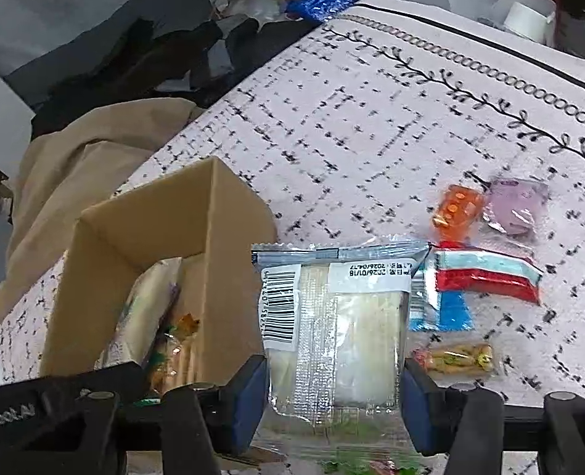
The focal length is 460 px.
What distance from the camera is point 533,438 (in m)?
0.08

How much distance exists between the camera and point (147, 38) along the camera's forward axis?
1589mm

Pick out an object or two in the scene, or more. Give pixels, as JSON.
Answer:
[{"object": "clear sandwich pack", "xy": [339, 336]}]

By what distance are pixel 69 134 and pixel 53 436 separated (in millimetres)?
939

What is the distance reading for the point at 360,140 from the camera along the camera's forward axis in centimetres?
39.4

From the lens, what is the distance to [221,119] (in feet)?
1.63

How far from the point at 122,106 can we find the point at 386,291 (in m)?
0.91

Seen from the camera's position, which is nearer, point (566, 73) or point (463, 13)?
point (566, 73)

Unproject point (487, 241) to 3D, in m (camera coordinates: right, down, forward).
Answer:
(0.127, 0.002, 0.282)

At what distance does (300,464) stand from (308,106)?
32.8cm

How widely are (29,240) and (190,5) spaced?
1.38 m

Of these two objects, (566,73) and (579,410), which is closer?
(579,410)

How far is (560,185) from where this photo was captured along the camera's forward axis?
0.28m

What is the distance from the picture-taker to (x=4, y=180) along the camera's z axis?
1.65m

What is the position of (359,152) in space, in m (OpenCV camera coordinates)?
(0.057, -0.073, 0.387)

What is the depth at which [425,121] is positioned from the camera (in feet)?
1.21

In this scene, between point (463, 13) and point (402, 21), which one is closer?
point (402, 21)

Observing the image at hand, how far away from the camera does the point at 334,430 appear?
128 mm
